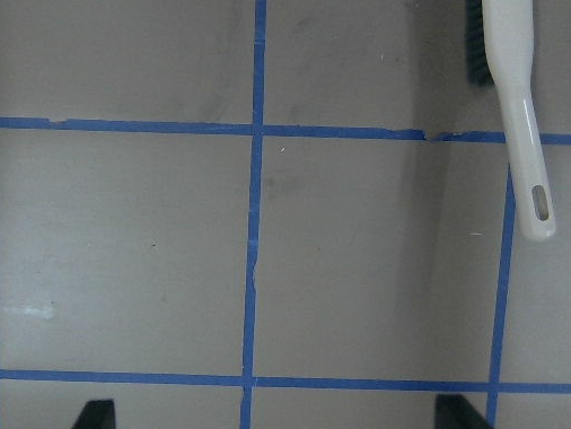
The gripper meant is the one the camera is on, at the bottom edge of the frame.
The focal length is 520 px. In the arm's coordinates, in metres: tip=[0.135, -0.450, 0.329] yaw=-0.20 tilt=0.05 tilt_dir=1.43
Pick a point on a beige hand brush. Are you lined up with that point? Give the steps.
Beige hand brush: at (519, 73)
Where the gripper would land: (249, 265)
Offset right in the image: about 0.220 m
Offset up in the image: about 0.160 m
Image right, in the arm's axes = (cos(yaw), sin(yaw)) = (cos(-0.20), sin(-0.20)) = (0.980, -0.199)
Image up, in the arm's axes = (-sin(yaw), cos(yaw)) = (0.199, 0.980)
Move = offset right * image right + offset up * image up = 0.220 * (0.980, -0.199) + 0.160 * (0.199, 0.980) = (0.247, 0.113) m
Goal = tip + move = (0.135, -0.450) + (0.247, 0.113) = (0.382, -0.337) m
Distance to move = sqrt(0.247^2 + 0.113^2) = 0.272 m
Lined up (within 0.02 m)? 0.272 >= 0.02, so no
